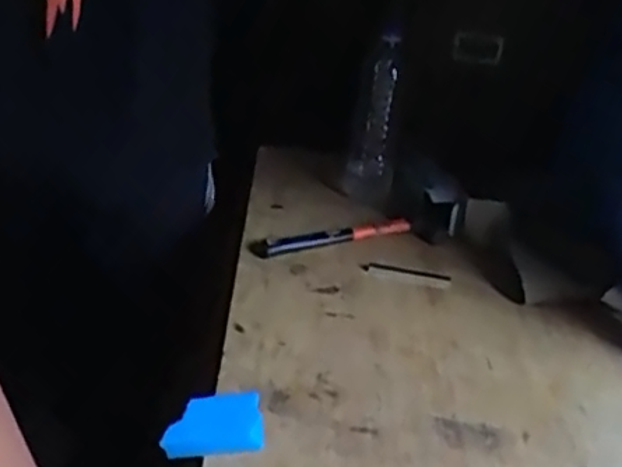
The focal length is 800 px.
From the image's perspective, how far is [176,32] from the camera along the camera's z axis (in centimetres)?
120.6

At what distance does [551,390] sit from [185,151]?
0.709 m

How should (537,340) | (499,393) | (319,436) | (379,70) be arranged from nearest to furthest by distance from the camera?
(319,436)
(499,393)
(537,340)
(379,70)

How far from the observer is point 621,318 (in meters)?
1.033

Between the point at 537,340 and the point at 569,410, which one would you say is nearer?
the point at 569,410

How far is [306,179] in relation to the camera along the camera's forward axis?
4.361 feet

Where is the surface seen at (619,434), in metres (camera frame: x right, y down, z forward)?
(0.333, 0.216, 0.851)

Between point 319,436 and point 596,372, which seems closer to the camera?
point 319,436

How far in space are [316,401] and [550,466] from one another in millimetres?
249

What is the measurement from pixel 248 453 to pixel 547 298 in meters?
0.518

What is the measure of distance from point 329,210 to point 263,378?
1.593 feet

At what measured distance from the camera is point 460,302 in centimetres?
106.3

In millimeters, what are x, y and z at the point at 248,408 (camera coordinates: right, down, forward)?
(-62, 174, 797)

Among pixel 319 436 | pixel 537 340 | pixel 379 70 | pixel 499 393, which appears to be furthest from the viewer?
pixel 379 70

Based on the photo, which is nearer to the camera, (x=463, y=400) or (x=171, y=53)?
(x=463, y=400)

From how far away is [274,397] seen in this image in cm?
85.9

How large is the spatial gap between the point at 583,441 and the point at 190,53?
2.555ft

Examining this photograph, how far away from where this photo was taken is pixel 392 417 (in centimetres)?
84.8

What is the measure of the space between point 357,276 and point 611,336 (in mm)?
344

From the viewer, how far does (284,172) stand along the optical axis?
1.345 m

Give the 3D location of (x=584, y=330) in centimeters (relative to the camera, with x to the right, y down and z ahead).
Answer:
(36.2, 12.9, 104.7)

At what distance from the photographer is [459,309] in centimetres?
105.2

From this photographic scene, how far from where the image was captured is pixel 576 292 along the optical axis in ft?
3.502
